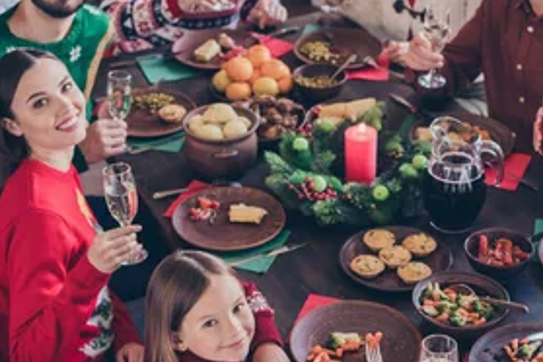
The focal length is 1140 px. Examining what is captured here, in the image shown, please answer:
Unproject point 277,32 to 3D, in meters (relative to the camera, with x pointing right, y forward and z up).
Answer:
(0.02, 3.43, 0.45)

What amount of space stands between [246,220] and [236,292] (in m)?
0.57

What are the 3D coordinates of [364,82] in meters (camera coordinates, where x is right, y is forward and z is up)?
(0.26, 3.12, 0.27)

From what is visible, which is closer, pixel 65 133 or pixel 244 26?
pixel 65 133

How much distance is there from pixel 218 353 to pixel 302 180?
0.66 metres

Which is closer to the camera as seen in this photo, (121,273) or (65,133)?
(65,133)

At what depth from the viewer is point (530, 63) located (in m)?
2.97

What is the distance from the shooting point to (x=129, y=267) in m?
2.88

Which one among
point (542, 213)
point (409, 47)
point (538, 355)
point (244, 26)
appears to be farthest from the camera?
point (244, 26)

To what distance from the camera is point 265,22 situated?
3400 millimetres

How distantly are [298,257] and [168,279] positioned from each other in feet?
1.82

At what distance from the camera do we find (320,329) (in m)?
2.19

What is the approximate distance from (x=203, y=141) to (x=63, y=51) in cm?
53

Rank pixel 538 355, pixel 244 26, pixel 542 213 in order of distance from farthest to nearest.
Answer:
1. pixel 244 26
2. pixel 542 213
3. pixel 538 355

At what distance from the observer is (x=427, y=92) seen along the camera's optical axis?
9.62 ft

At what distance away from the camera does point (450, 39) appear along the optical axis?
3235mm

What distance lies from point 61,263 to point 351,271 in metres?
0.59

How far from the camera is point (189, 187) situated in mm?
2675

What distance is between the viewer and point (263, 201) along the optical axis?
2.58 m

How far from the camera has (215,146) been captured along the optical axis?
266 cm

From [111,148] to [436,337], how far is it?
110 cm

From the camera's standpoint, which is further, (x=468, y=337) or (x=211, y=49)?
(x=211, y=49)

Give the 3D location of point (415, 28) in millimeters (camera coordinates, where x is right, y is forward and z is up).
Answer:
(420, 3295, 445)
